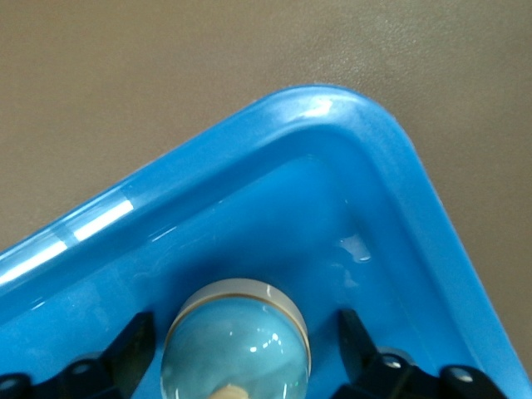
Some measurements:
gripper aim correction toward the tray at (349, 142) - Right: 0.04 m, up: 0.09 m
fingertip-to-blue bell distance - 0.05 m
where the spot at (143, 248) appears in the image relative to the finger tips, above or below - Above
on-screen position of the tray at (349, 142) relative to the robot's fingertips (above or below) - Above
